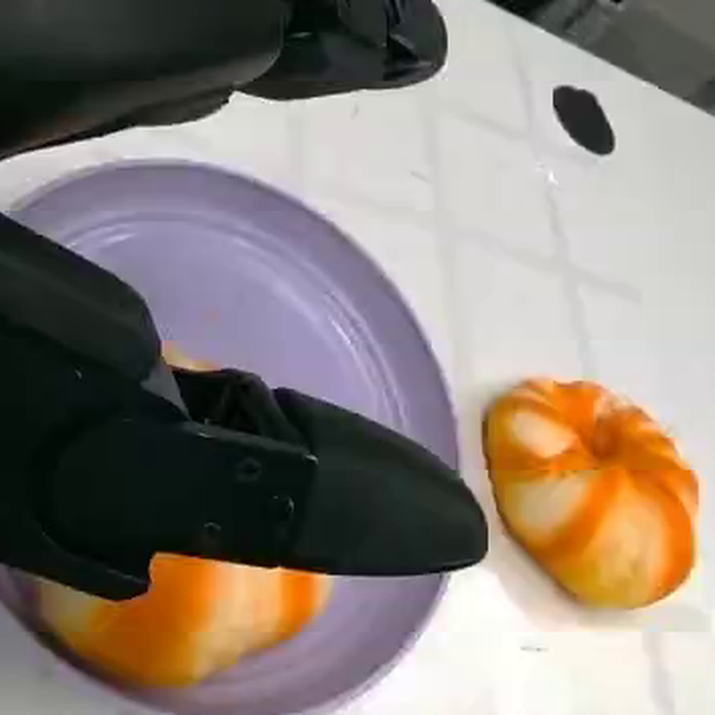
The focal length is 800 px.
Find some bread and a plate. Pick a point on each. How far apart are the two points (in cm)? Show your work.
Bread: at (175, 620), depth ≈ 21.7 cm
Plate: at (306, 316), depth ≈ 33.1 cm
Gap across the image ≈ 8.6 cm
Depth gap = 33.1 − 21.7 = 11.4 cm
Total distance = √(gap across the image² + depth gap²) = √(8.6² + 11.4²) = 14.3 cm
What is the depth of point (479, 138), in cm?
47.3
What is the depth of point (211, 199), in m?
0.319
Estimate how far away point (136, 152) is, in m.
0.338
